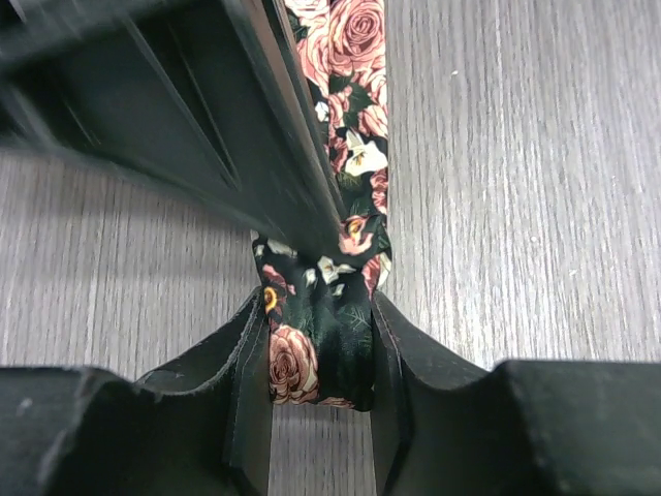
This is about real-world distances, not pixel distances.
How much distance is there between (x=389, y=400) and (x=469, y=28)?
0.508ft

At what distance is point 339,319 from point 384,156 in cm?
5.4

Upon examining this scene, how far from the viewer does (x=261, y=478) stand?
0.353ft

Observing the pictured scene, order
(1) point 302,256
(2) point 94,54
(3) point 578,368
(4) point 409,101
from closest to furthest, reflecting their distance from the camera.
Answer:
1. (3) point 578,368
2. (2) point 94,54
3. (1) point 302,256
4. (4) point 409,101

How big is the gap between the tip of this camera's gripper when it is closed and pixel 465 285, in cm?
5.3

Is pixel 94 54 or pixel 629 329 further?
pixel 629 329

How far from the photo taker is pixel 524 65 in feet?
0.535

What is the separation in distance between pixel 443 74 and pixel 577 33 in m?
0.057

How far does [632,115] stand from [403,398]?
154 millimetres

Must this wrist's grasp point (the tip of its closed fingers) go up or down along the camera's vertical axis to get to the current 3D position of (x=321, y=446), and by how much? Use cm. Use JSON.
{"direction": "down", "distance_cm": 5.2}

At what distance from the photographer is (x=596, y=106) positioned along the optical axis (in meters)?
0.158

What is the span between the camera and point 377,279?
12.5 cm

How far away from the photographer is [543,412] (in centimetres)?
3.4

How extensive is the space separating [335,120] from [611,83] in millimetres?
116

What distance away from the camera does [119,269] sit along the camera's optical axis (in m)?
0.163

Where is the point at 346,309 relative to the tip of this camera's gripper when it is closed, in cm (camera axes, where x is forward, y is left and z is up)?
(-3.0, -0.8, 0.1)

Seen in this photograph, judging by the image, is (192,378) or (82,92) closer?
(192,378)

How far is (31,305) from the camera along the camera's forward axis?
0.163m

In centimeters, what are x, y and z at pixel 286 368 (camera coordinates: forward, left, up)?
(11.6, 1.3, -3.4)

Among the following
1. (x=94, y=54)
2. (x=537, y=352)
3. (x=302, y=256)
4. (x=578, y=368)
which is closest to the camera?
(x=578, y=368)

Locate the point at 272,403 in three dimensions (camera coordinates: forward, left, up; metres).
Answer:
(0.124, 0.018, -0.047)

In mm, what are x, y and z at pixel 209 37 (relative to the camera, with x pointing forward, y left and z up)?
(89, 27, 47)

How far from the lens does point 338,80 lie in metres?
0.135

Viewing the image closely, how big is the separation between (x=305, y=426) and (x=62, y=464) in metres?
0.124

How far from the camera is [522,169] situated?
0.156m

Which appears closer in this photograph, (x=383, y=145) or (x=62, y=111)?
(x=62, y=111)

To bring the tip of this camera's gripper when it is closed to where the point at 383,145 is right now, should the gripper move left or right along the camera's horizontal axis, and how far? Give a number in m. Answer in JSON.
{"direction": "right", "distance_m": 0.020}
